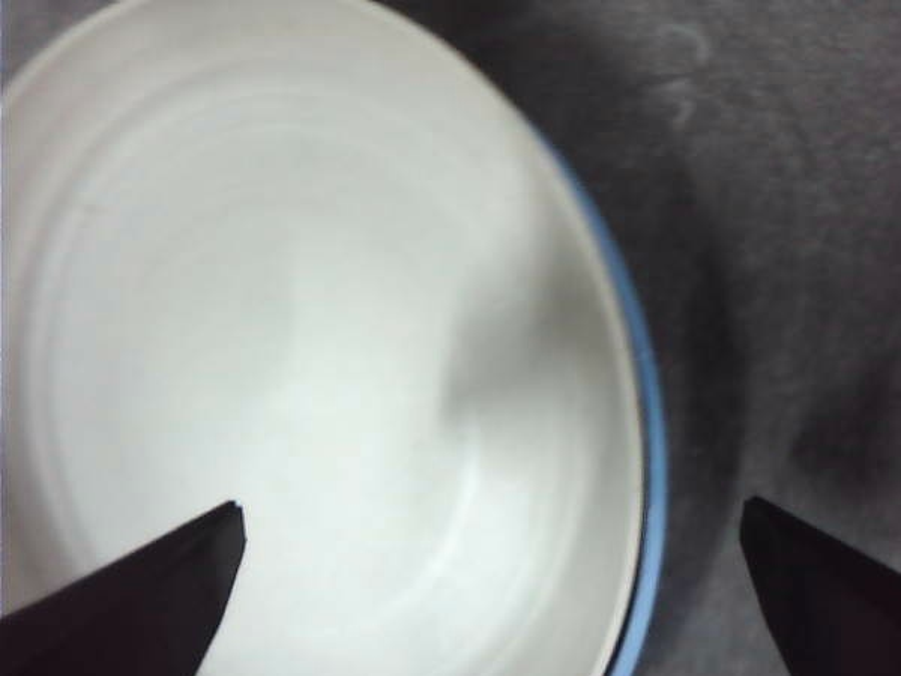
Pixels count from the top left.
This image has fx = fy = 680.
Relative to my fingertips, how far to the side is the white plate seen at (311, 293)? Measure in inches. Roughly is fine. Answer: left 2 inches
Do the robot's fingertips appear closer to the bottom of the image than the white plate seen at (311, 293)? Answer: yes
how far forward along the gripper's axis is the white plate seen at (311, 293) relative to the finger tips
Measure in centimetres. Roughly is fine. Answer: 7 centimetres
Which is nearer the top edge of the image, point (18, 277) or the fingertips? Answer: point (18, 277)
